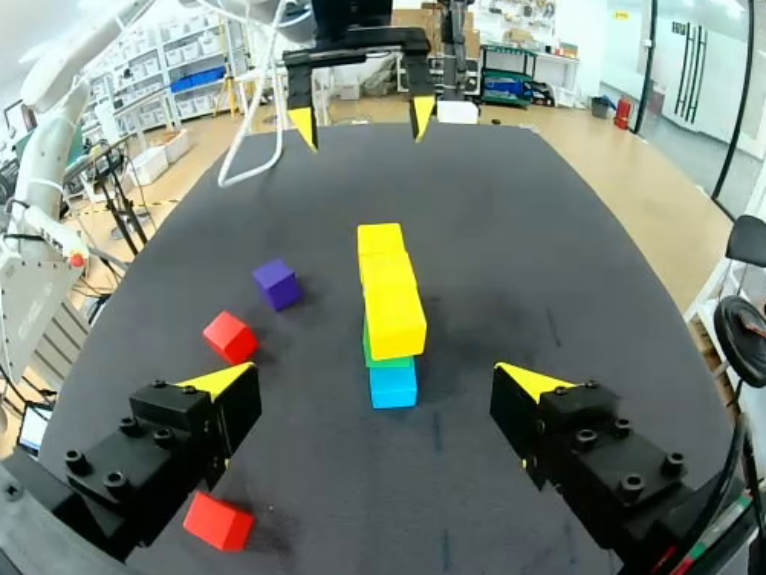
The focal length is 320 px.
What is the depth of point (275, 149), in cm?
58.0
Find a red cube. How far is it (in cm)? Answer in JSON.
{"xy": [230, 335], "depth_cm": 22.9}
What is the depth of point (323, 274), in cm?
32.1
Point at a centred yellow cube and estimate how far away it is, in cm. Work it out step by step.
Pixel: (396, 318)
Endpoints: (391, 287), (401, 357)
Span in pixels = √((401 - 391)² + (357 - 287)²) = 71 px
Real span ≈ 4.0 cm
Depth = focal length · real span / span in pixels = 320 · 4.0 / 71 = 18.0 cm
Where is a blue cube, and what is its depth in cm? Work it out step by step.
Pixel: (393, 384)
Endpoints: (370, 385), (416, 383)
Span in pixels = √((416 - 370)² + (385 - 383)²) = 46 px
Real span ≈ 3.0 cm
Depth = focal length · real span / span in pixels = 320 · 3.0 / 46 = 20.9 cm
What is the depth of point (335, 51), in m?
0.250
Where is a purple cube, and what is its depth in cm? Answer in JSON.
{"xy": [277, 280], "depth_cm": 27.4}
